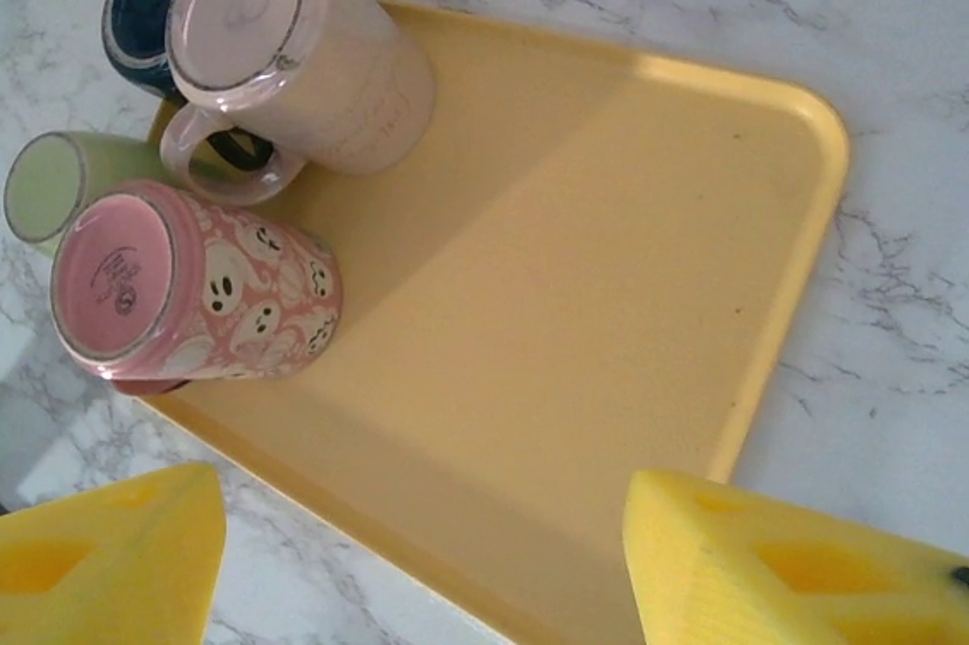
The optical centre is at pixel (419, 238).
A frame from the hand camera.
1. Tell me the coordinates of the pink ghost-print mug in the camera's frame of reference, where the axes are x right, y down, z forward, in inches.
[-3.9, 0.7, 10.6]
